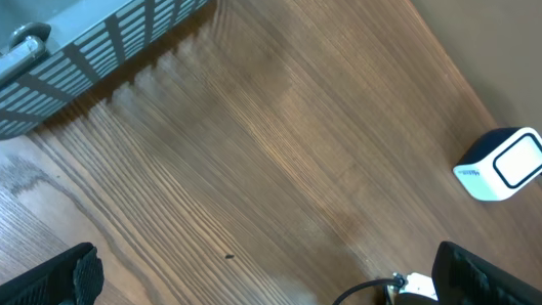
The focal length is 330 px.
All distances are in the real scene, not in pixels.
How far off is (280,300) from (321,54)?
0.38m

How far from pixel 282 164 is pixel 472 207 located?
1.257ft

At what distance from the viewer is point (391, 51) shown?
568 mm

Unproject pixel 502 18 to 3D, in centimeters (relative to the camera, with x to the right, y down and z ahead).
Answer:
(36.3, -21.0, 51.3)

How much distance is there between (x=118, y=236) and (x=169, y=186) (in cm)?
9.1

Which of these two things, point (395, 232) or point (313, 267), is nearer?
point (313, 267)

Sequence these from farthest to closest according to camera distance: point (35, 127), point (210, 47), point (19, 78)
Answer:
point (210, 47)
point (35, 127)
point (19, 78)

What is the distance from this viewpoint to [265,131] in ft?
1.63

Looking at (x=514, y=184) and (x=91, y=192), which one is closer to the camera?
(x=91, y=192)

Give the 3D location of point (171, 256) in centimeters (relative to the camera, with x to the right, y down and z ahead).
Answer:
(-13.6, 14.1, 45.5)

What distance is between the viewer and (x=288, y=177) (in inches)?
20.00

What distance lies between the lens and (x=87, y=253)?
0.09 m

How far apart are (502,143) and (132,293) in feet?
2.00

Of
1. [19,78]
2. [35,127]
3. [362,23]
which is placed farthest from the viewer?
[362,23]

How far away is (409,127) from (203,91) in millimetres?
355

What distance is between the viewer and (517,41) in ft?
1.71

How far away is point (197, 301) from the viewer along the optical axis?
0.47 meters

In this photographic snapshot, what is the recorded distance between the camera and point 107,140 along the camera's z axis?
43.1 cm

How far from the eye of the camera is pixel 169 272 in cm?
45.4

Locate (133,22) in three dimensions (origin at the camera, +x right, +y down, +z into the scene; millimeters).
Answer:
(-126, -120, 299)

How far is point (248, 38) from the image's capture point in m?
0.49

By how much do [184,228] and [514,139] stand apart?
0.54m

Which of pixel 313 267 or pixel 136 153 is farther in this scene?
pixel 313 267
